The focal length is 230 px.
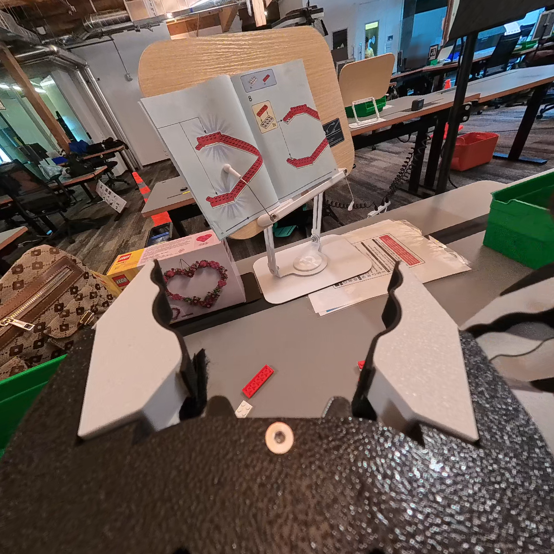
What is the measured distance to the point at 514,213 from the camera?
371mm

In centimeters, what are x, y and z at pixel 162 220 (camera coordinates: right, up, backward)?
(-137.3, 67.4, -279.0)

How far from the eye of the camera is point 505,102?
419.7cm

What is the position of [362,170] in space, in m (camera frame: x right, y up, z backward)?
(1.172, 1.460, -3.174)

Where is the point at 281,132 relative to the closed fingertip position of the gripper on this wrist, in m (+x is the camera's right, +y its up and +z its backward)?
(0.006, 0.200, -0.193)

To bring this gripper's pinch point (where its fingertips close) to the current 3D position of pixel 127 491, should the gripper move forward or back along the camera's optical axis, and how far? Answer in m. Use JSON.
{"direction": "back", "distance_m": 0.110}

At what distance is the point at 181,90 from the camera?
26.7 cm

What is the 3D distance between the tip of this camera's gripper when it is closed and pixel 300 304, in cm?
28.4

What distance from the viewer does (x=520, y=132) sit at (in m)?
2.33

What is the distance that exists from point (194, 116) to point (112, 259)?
9.544 feet

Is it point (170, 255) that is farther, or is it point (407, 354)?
point (170, 255)

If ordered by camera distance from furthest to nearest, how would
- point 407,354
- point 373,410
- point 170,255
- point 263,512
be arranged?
point 170,255 → point 373,410 → point 407,354 → point 263,512

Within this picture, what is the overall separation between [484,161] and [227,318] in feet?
11.12

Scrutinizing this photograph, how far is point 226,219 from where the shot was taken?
1.041ft

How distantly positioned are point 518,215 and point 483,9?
314 mm

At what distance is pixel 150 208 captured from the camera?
148.9 cm

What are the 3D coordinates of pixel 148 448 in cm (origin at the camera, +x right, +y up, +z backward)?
(-2.6, -3.5, -4.8)

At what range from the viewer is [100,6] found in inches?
173.56

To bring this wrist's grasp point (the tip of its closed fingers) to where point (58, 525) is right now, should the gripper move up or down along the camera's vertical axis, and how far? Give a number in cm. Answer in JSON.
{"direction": "down", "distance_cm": 5.9}

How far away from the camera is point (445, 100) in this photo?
1666mm

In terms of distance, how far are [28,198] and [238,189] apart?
4190 mm

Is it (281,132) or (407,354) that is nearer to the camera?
(407,354)

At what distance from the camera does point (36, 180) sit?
293.7cm

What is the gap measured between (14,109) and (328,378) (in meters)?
7.34

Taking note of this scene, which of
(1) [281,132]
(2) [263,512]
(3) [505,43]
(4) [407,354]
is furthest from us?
(3) [505,43]

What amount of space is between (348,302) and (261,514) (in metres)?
0.39

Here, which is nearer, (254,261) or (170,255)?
(170,255)
